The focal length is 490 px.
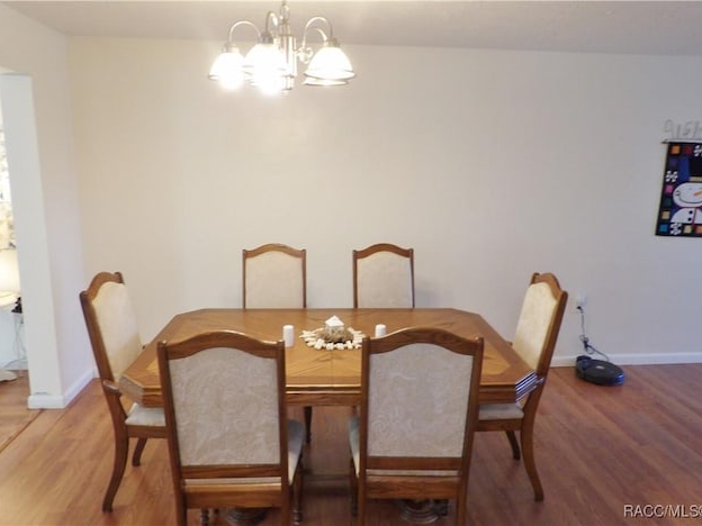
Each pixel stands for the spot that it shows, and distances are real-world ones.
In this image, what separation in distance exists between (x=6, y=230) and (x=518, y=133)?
373 cm

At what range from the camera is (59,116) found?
3075mm

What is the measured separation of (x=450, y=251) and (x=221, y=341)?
2411mm

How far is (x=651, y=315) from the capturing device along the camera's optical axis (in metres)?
3.85

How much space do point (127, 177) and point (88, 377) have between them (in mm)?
1429

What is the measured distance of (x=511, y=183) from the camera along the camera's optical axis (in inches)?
140

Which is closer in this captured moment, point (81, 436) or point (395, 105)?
point (81, 436)

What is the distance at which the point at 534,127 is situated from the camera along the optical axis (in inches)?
138

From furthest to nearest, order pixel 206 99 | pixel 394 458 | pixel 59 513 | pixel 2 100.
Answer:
1. pixel 206 99
2. pixel 2 100
3. pixel 59 513
4. pixel 394 458

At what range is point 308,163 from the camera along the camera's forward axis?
343 cm

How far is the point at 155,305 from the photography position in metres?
3.53

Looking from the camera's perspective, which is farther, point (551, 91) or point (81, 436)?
point (551, 91)

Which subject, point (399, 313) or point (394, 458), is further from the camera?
point (399, 313)

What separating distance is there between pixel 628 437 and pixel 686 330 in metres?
1.58

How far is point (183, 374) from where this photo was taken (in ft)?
5.11

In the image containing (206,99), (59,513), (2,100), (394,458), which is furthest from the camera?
(206,99)

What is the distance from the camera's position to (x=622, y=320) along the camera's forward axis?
12.6ft

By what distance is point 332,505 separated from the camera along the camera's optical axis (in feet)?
7.33

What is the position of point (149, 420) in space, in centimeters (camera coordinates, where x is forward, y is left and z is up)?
(210, 86, -67)

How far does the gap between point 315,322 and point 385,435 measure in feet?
3.22

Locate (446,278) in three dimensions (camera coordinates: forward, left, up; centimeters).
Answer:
(364, -70, -11)

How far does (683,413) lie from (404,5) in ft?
9.83

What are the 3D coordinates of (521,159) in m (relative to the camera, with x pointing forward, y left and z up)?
(3.54, -1.23, 0.75)
